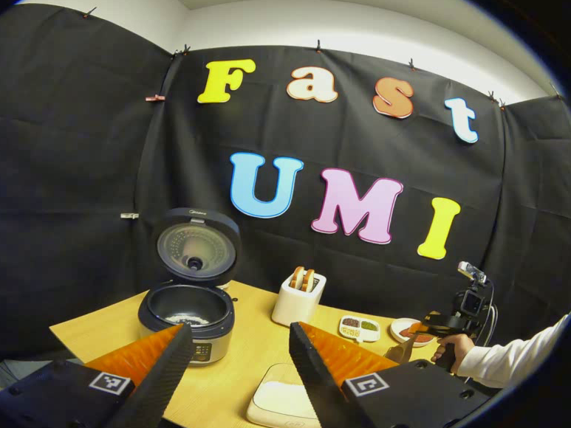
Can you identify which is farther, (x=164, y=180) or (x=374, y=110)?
(x=164, y=180)

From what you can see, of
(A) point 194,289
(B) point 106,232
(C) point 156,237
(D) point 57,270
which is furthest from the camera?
(B) point 106,232

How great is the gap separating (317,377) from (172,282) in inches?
24.10

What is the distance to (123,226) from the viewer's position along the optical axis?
103.3cm

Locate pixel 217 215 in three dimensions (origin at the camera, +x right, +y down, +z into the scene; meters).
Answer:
(-0.160, 0.005, 0.548)

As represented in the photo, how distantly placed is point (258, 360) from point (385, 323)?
1.897ft

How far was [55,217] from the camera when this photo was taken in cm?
64.8

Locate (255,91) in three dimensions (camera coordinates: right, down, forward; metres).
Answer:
(-0.126, -0.706, 1.060)

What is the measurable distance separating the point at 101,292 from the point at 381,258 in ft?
4.552

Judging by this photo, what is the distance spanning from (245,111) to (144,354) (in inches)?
47.14

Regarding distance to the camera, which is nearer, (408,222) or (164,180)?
(408,222)

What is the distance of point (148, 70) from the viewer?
0.981m

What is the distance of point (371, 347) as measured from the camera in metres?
0.653

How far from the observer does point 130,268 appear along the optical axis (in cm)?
107.5

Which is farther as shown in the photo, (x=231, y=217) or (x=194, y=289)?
(x=231, y=217)

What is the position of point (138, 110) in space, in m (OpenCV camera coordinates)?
(-0.776, -0.664, 1.008)

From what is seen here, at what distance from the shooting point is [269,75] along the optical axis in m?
1.042

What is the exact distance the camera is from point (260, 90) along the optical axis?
3.462 feet

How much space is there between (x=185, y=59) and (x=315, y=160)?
1137 millimetres

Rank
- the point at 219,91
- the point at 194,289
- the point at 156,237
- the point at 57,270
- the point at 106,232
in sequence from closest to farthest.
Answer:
the point at 156,237
the point at 194,289
the point at 57,270
the point at 106,232
the point at 219,91

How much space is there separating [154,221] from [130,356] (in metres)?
1.226

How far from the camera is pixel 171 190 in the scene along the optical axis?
114.8 cm

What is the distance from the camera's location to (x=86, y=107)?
0.701 m
